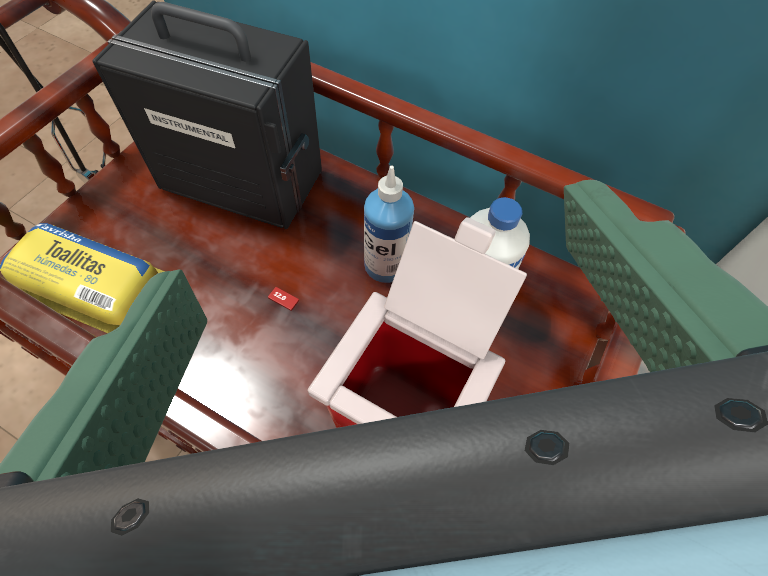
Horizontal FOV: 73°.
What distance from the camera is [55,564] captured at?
0.060 m

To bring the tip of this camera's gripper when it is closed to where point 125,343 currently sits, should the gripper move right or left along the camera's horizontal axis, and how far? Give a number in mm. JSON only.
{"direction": "left", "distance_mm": 59}

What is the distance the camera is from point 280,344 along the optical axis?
0.622 meters

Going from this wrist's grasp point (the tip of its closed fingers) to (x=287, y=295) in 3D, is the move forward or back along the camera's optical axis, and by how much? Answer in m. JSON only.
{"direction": "forward", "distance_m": 0.498}

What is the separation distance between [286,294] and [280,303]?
0.047 feet

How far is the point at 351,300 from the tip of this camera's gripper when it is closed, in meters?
0.504

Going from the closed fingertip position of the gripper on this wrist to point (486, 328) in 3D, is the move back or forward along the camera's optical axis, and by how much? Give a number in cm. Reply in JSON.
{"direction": "forward", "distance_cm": 29.2}

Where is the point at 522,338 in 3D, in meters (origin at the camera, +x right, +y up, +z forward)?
(0.170, -0.062, 0.635)

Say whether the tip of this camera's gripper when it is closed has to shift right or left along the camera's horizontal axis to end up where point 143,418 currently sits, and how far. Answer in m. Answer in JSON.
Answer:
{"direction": "left", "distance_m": 0.053}

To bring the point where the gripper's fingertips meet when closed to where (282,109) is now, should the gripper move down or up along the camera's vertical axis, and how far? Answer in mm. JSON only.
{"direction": "up", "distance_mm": 188}

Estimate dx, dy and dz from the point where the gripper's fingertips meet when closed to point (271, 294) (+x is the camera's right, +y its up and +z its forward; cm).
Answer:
(-13.8, -1.7, 49.8)

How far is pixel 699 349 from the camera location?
3.26 inches

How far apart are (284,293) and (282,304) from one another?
1.6 centimetres

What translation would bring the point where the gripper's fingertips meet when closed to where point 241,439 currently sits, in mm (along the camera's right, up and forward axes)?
(-116, -135, 280)

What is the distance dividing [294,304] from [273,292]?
3.2 cm

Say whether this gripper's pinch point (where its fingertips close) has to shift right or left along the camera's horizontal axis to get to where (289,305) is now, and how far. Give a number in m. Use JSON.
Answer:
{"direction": "left", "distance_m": 0.114}

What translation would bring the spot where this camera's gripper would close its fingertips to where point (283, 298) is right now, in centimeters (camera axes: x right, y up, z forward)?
(-12.3, -2.2, 49.6)

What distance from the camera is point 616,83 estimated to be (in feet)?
2.204

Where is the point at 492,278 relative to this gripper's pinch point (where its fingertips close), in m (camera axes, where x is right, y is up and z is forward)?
(0.092, -0.001, 0.271)

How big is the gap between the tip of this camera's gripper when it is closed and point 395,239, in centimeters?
43.4
